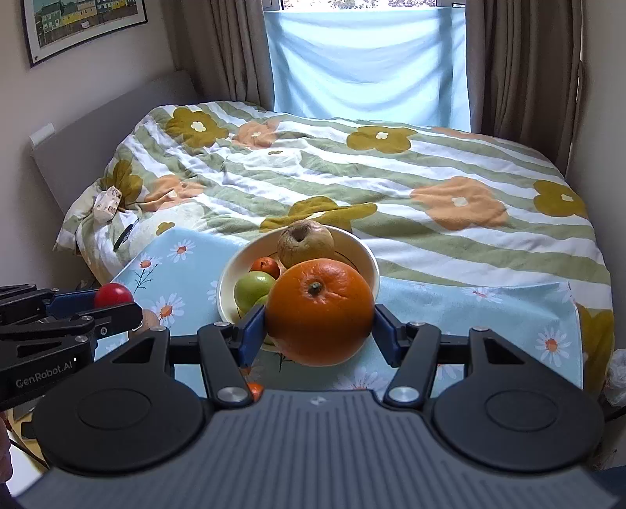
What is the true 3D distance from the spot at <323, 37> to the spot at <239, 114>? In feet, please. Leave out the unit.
2.1
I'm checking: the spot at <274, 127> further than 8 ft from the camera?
No.
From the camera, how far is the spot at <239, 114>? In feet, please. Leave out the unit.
4.7
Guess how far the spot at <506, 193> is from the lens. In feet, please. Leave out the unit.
2.5
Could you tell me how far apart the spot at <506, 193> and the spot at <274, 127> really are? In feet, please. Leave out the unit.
3.3
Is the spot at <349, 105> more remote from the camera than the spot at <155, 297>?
Yes.
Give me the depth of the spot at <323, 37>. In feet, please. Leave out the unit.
4.2
